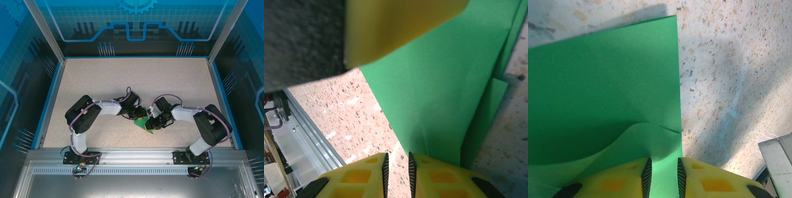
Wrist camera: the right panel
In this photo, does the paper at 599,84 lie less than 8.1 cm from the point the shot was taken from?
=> Yes.
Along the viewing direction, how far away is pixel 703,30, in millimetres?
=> Maybe 86 mm.
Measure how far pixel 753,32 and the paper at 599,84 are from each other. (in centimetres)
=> Close to 11.4 cm.
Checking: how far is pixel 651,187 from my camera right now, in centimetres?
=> 10.0 cm.
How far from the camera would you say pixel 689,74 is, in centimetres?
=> Around 9.0 cm.
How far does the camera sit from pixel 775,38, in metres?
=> Pixel 775,38 sits about 0.151 m away.
